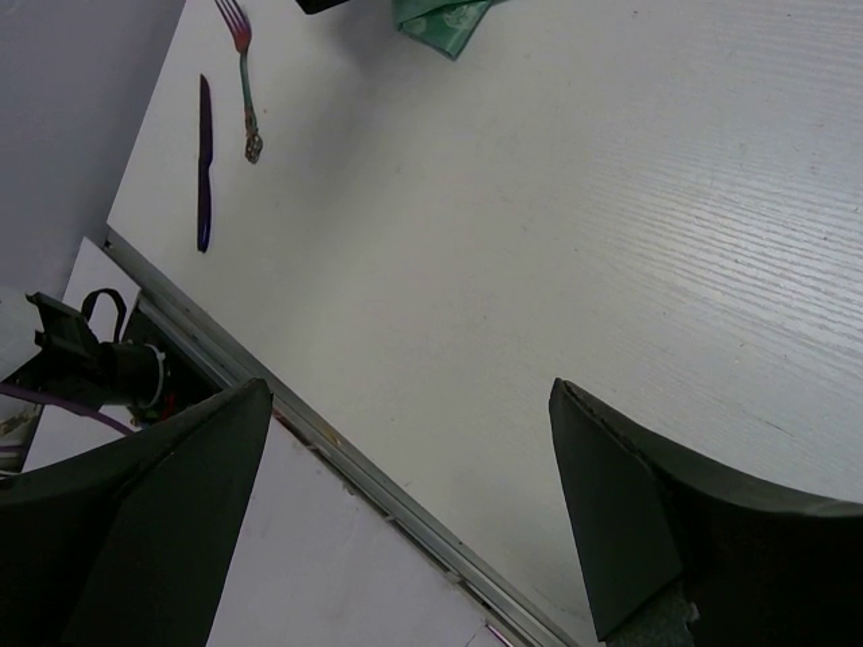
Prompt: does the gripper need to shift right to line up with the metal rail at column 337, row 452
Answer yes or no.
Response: No.

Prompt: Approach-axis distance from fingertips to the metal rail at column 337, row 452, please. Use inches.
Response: 4.1 inches.

